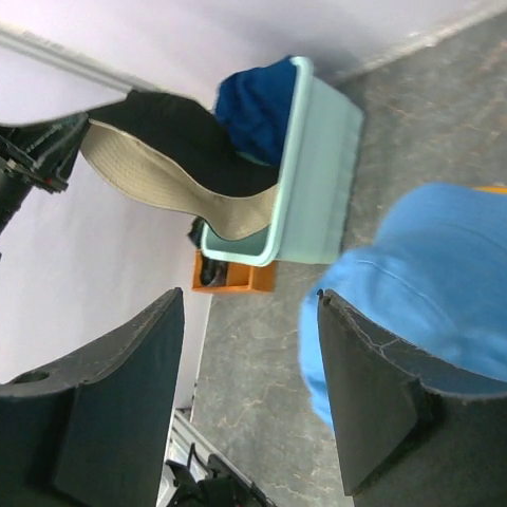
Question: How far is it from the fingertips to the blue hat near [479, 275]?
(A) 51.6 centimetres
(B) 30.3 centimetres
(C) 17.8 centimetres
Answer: C

